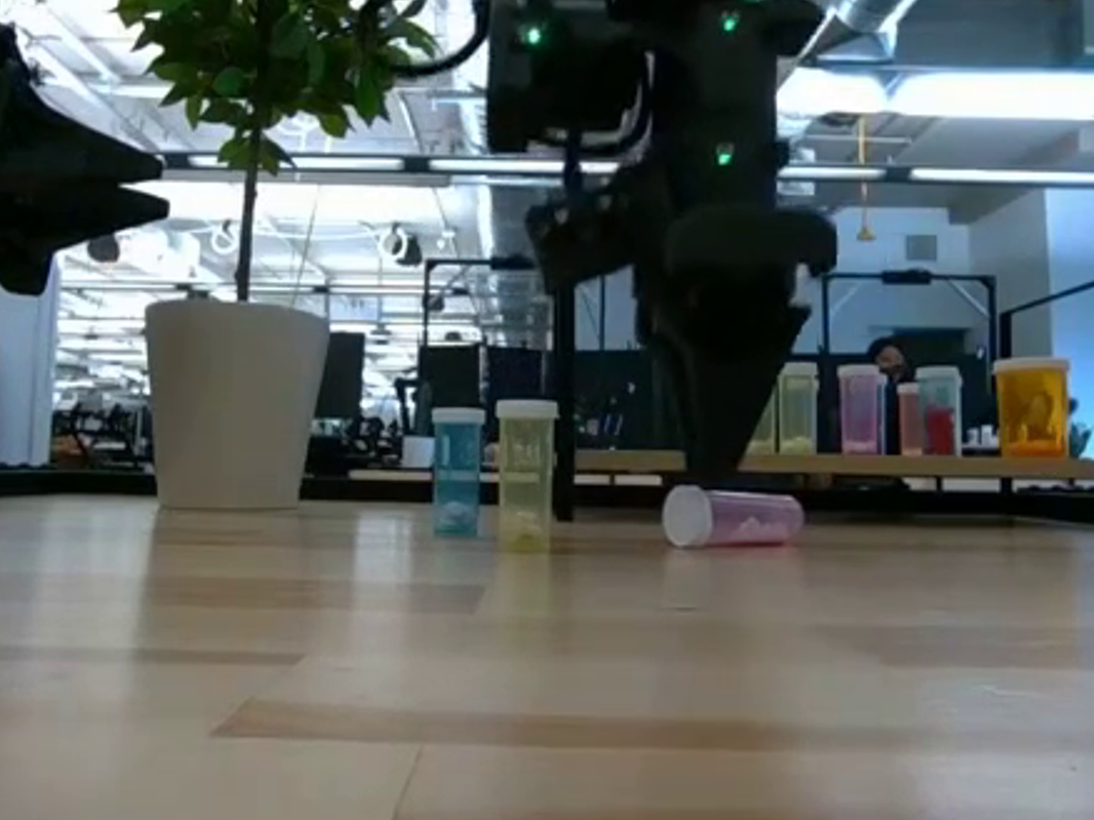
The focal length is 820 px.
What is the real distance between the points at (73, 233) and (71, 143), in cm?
5.5
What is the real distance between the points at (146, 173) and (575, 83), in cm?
23.0
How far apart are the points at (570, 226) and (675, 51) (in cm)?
9.6
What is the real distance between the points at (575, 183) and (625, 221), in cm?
2.8
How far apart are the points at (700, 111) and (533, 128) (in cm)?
7.5
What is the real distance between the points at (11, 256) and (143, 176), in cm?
13.0
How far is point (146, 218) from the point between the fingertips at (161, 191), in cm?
2.0
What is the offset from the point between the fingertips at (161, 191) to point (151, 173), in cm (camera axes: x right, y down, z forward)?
0.3, -0.5, -1.9
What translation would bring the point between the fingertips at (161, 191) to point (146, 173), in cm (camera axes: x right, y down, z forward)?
0.1, -0.4, -2.1
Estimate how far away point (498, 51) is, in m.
0.348
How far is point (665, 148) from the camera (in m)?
0.352
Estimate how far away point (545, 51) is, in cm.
34.8
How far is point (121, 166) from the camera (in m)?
0.417
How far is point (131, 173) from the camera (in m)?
0.419
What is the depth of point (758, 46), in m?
0.352
